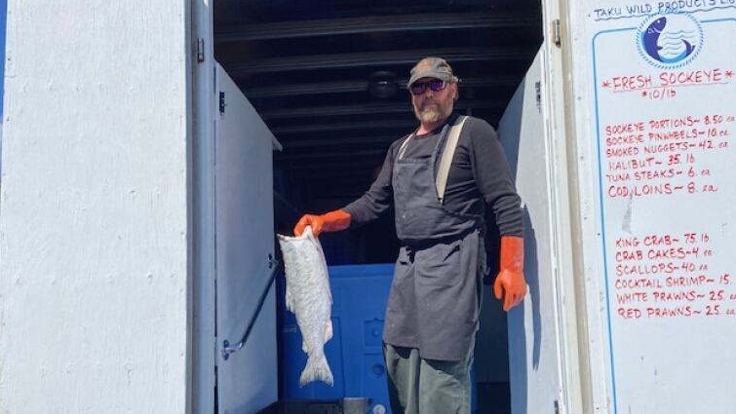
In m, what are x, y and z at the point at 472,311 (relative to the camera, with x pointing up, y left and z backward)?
(-0.46, -0.46, -2.93)

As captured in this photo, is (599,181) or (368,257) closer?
(599,181)

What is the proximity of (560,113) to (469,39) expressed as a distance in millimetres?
1651

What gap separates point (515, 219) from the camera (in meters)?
2.93

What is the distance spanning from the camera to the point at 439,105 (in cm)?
318

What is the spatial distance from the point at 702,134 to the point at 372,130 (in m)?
3.29

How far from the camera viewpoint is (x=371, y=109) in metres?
4.97

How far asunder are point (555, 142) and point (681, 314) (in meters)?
0.80

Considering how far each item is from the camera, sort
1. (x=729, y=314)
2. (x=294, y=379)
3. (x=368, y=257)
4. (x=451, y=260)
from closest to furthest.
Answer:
(x=729, y=314) < (x=451, y=260) < (x=294, y=379) < (x=368, y=257)

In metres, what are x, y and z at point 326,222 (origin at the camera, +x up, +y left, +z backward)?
(-0.08, 0.21, -3.37)

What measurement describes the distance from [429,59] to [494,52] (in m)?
1.18

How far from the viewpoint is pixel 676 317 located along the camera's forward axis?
2.43m

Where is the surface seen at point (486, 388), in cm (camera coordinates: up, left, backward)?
(-121, -79, -439)

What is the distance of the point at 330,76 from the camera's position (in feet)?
14.9

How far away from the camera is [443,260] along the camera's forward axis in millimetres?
3001

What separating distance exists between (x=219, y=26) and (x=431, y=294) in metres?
2.04

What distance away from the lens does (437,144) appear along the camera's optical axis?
3.12 meters

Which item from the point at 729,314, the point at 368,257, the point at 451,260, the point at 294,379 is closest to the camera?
the point at 729,314

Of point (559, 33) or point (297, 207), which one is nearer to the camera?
point (559, 33)

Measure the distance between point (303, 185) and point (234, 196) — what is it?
358 centimetres

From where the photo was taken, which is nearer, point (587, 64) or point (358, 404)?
point (587, 64)

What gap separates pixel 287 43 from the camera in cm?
411

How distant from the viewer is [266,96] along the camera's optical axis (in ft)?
15.4
